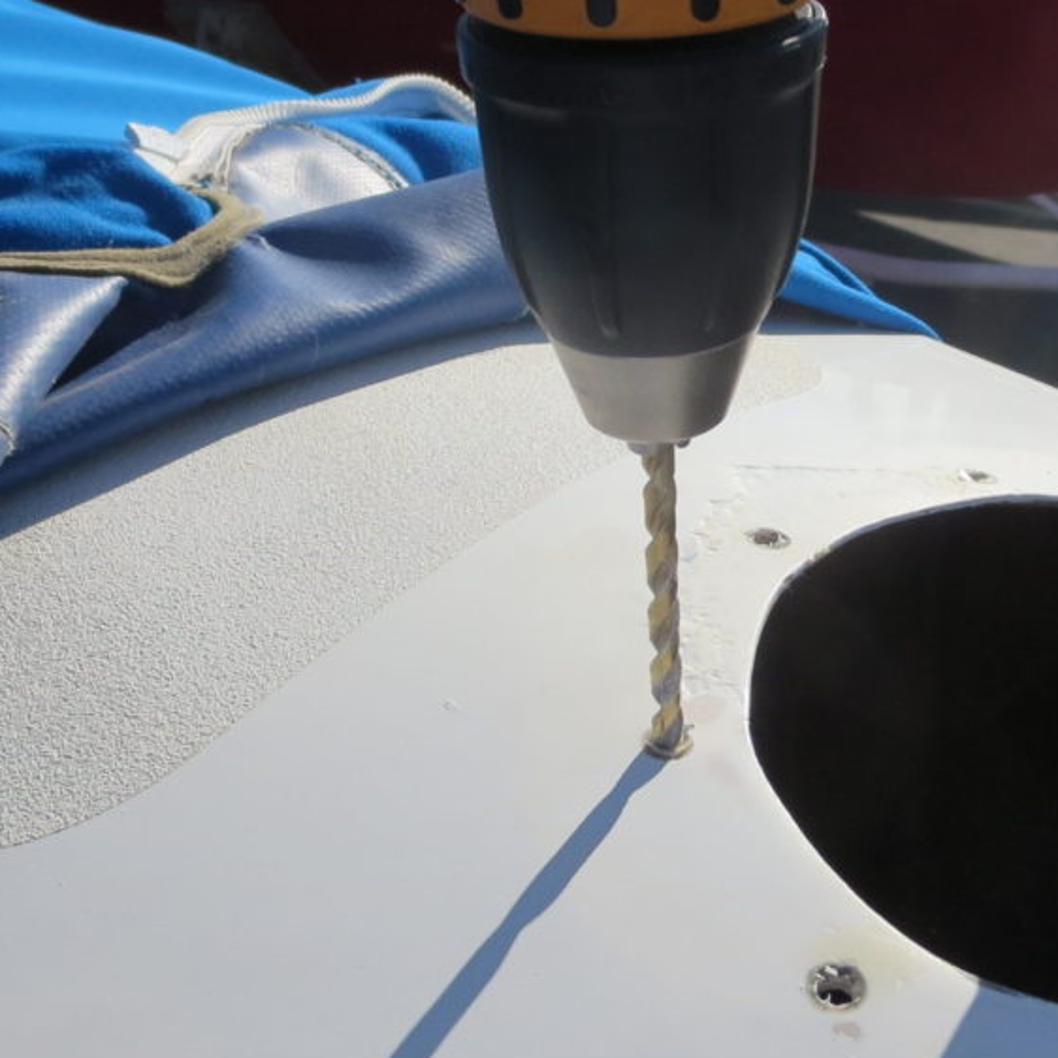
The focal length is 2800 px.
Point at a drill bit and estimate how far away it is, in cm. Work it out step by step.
Position in the image: (663, 603)
Endpoints: (656, 443), (667, 757)
Size in the image = √((667 - 656)² + (757 - 443)²) = 314 px
Actual size ≈ 4.2 cm
Depth = focal length × actual size / size in the image = 2800 × 4.2 / 314 = 37.5 cm
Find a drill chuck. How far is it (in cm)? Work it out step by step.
Position in the image: (650, 202)
Endpoints: (646, 44), (656, 441)
Size in the image = √((656 - 646)² + (441 - 44)²) = 397 px
Actual size ≈ 5.0 cm
Depth = focal length × actual size / size in the image = 2800 × 5.0 / 397 = 35.3 cm
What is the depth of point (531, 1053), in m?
0.345
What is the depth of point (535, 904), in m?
0.364
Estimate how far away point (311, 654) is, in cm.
40.2
